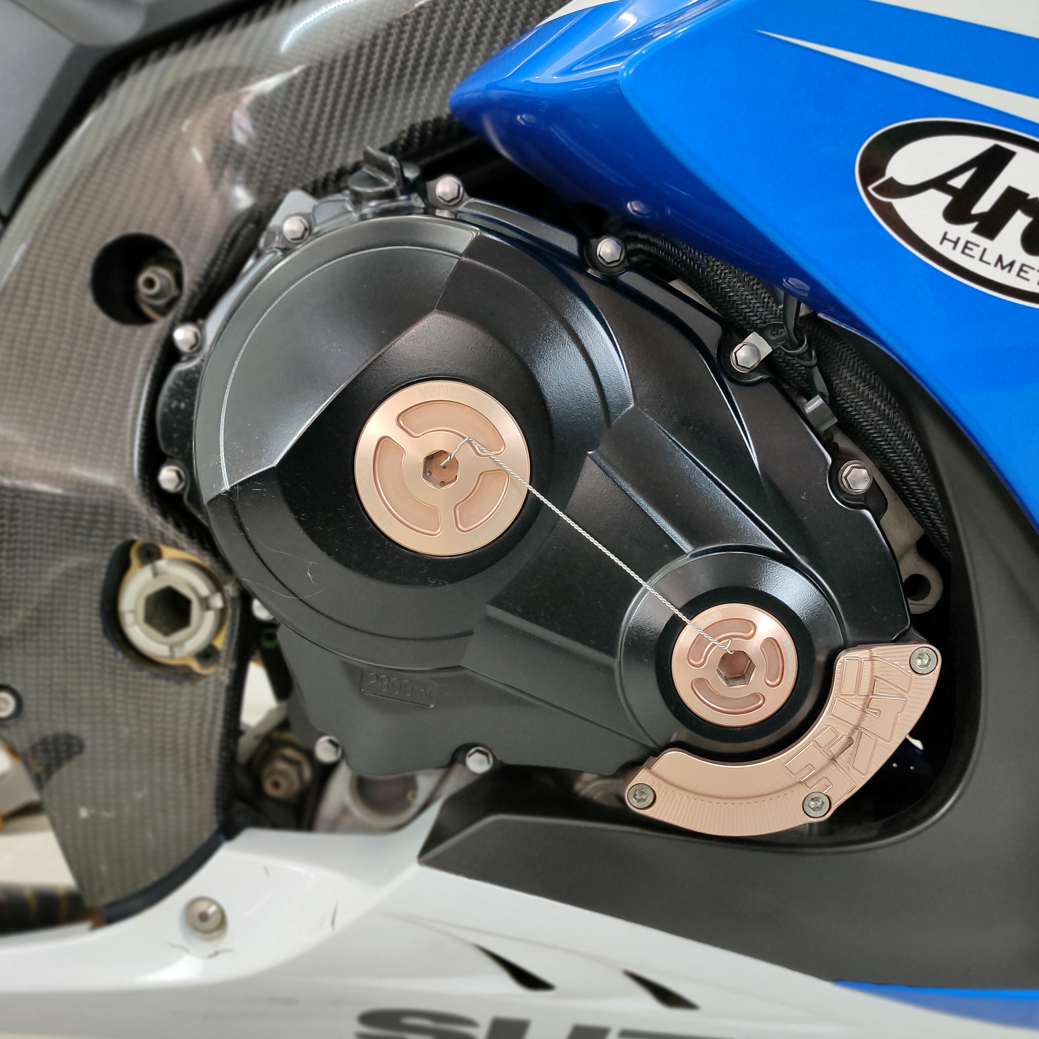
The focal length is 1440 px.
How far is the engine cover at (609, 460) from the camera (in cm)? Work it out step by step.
Edges: (209, 524), (876, 524)
Physical span ≈ 23.9 cm
Span in pixels = 876 − 209 = 667 px
Depth = focal length × physical span ÷ span in pixels = 1440 × 23.9 ÷ 667 = 51.6 cm
